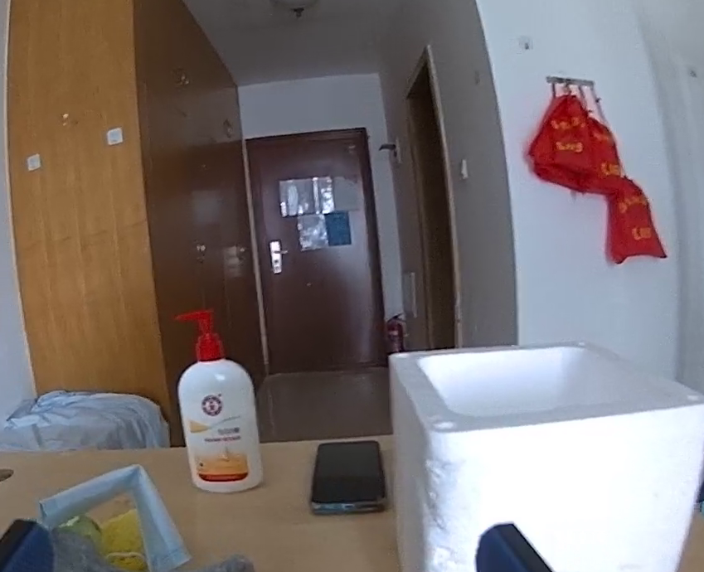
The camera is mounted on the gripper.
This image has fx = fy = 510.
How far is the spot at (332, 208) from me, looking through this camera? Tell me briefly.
Maybe 4.26 meters.
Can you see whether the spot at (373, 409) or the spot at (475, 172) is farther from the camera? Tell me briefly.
The farther one is the spot at (373, 409).
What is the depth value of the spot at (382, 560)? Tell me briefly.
The depth is 0.37 meters.
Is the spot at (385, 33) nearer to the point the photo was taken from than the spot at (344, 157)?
Yes
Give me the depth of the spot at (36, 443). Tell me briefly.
Close to 1.31 meters.
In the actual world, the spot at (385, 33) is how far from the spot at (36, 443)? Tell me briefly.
Straight line: 3.33 meters.
